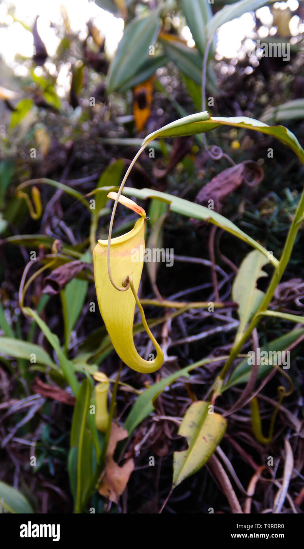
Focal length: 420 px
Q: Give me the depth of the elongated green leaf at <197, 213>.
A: ~0.342 metres.
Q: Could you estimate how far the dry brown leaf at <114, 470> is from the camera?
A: ~0.361 metres.
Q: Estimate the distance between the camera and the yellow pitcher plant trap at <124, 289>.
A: ~0.255 metres.
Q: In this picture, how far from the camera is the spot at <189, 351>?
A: ~0.456 metres.
